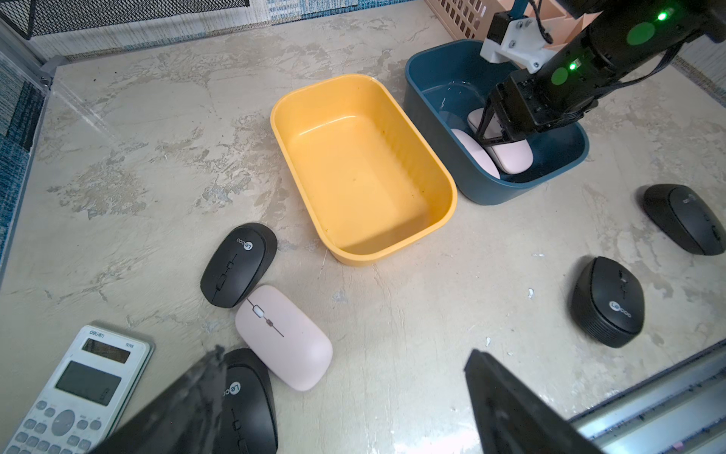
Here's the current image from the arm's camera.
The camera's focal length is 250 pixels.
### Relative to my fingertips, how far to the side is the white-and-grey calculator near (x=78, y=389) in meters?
left 0.257 meters

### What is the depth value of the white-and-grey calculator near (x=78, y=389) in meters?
0.238 meters

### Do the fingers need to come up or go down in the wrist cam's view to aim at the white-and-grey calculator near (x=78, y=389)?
down

